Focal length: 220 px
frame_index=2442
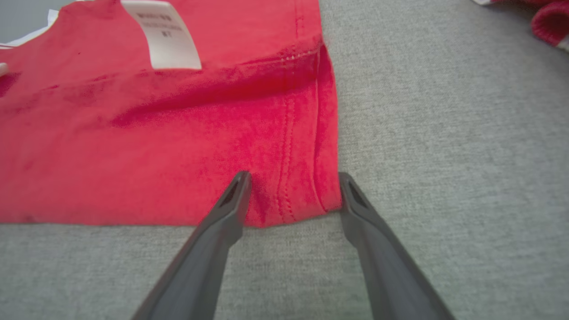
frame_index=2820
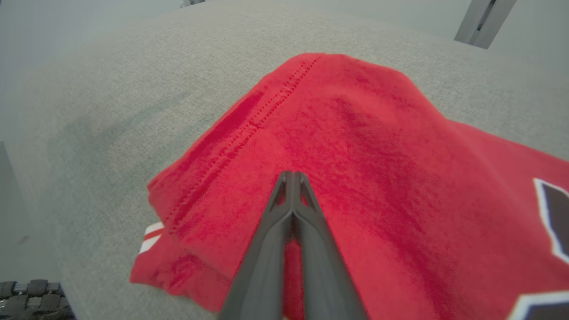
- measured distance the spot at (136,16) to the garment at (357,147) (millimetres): 1004
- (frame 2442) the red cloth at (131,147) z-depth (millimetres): 125
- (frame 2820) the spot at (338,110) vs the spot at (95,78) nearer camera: spot at (338,110)
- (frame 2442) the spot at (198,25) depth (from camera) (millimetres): 175
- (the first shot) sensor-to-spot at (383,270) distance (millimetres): 64
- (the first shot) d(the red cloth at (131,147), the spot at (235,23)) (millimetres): 116
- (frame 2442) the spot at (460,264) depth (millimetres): 82
